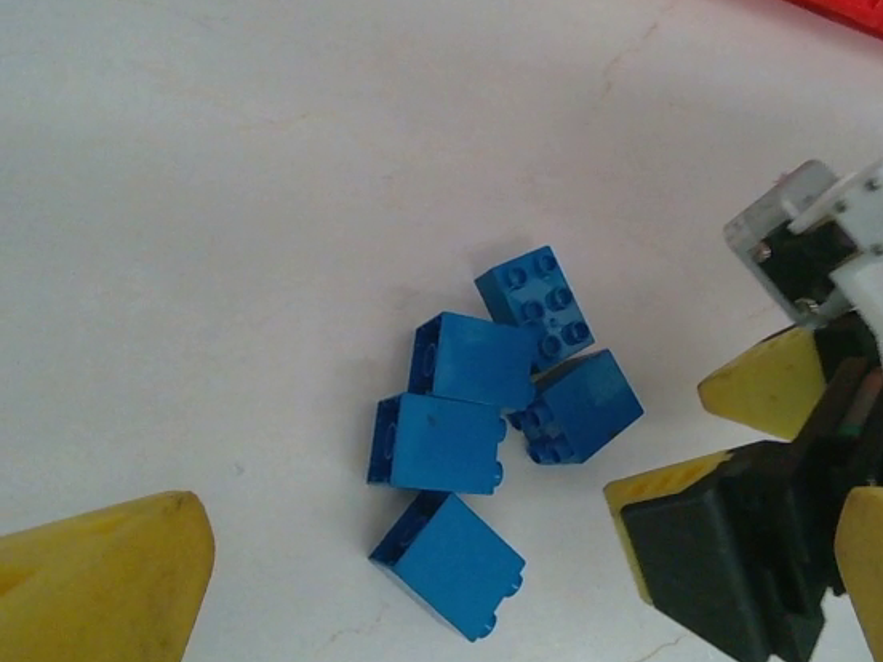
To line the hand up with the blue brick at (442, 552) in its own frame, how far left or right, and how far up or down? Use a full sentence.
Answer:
To line the gripper up with the blue brick at (442, 552) in its own frame, it should move 1.0 inches to the left and 3.9 inches down.
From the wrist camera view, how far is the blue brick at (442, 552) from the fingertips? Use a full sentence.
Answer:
Right now, the blue brick at (442, 552) is 5.2 inches from the gripper tips.
